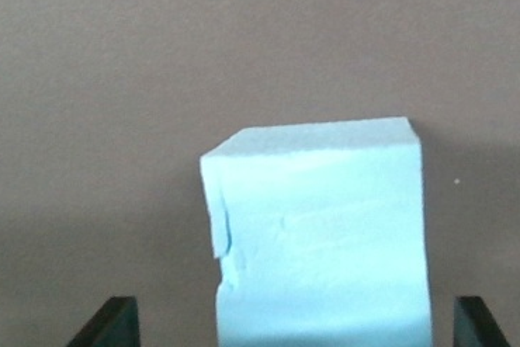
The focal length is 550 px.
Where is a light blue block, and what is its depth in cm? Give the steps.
Pixel: (315, 205)
Endpoints: (215, 255), (424, 242)
Span in the image = sqrt((424 - 215)^2 + (255 - 242)^2) = 209 px
Physical span: about 5.6 cm
Distance from the camera = focal length * physical span / span in the image = 550 * 5.6 / 209 = 14.7 cm
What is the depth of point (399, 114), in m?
0.196
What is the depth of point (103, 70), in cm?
19.8
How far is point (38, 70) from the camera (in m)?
0.199
